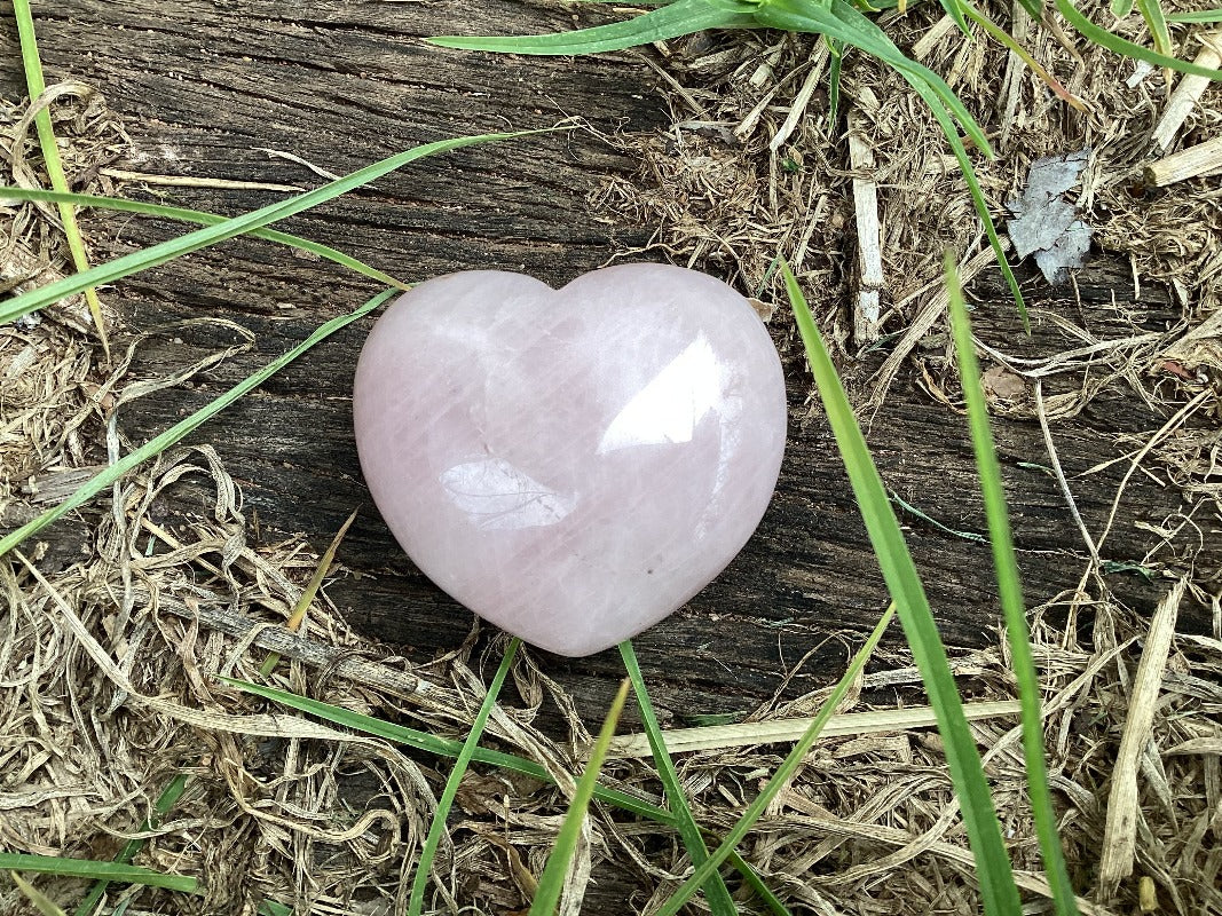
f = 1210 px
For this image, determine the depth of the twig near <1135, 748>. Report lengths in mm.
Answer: 176 mm
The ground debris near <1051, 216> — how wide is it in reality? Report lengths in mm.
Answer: 12 mm
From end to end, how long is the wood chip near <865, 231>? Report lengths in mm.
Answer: 35 mm
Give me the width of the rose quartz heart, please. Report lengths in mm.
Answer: 58 mm
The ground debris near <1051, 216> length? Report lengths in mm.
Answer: 19 mm
